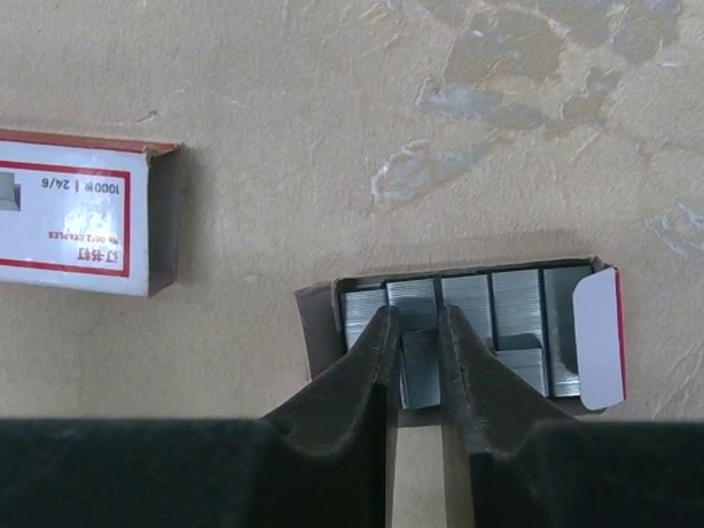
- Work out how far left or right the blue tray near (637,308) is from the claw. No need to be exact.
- I can't tell, because I don't see any blue tray.
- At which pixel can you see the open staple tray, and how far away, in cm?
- (600,337), 15 centimeters
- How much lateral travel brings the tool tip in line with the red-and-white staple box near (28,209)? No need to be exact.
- I'd say 10 centimeters to the left.
